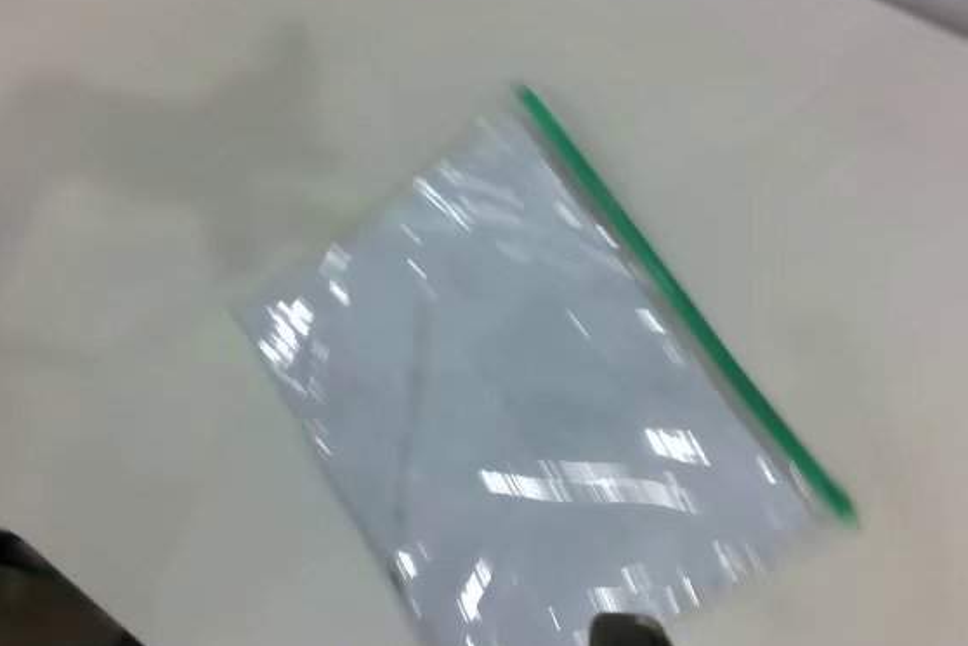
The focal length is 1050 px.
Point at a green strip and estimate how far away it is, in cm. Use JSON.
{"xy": [823, 485], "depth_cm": 55.5}
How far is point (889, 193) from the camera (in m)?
0.59
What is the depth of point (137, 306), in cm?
70.2
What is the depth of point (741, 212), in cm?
60.9
